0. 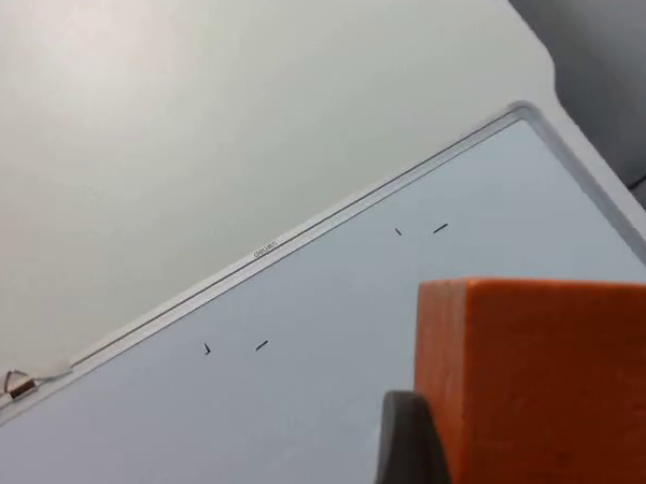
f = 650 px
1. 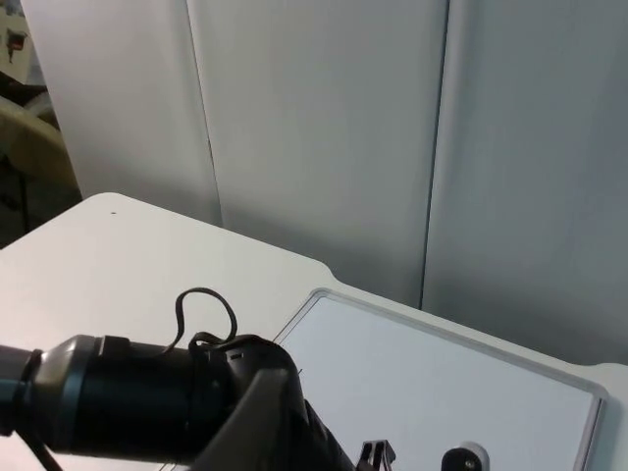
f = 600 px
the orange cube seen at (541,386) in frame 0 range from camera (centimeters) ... 9.2
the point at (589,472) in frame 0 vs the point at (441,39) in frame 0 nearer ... point at (589,472) in frame 0
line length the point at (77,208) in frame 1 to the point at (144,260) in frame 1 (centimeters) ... 22.9
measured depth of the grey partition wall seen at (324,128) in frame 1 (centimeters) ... 84.7
